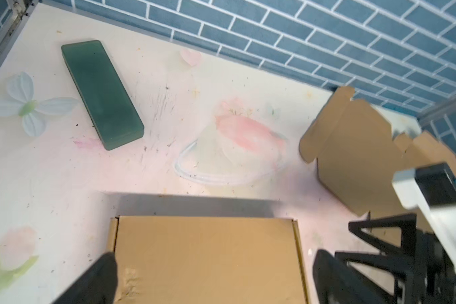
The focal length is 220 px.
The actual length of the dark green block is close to two hundred millimetres.
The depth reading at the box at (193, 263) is two hundred ninety-seven millimetres.
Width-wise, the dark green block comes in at sixty-eight millimetres.
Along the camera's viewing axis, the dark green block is three hundred seventy-two millimetres out.
